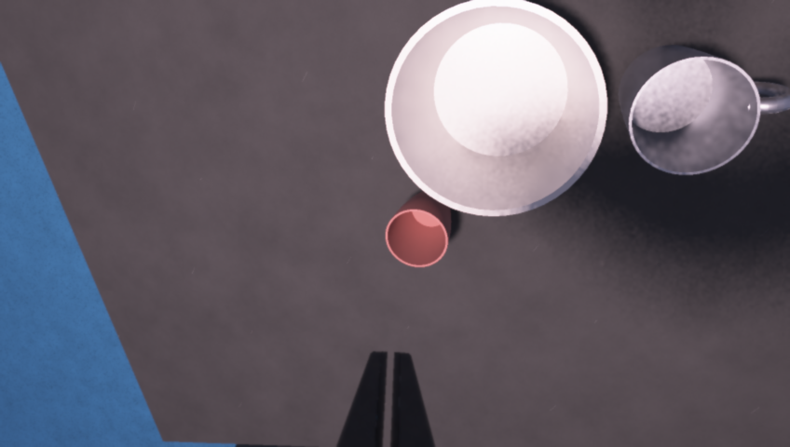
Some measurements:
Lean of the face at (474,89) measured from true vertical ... 90°
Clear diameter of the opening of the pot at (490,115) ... 0.14 m
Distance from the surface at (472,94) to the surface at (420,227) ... 0.13 m
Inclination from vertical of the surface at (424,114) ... 14°
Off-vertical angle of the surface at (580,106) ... 13°
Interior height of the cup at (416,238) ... 0.06 m
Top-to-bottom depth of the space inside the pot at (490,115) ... 0.08 m
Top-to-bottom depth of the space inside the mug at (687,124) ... 0.09 m
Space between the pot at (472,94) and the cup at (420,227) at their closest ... 0.02 m
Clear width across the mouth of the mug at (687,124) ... 0.07 m
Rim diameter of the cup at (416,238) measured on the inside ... 0.05 m
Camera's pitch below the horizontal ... 63°
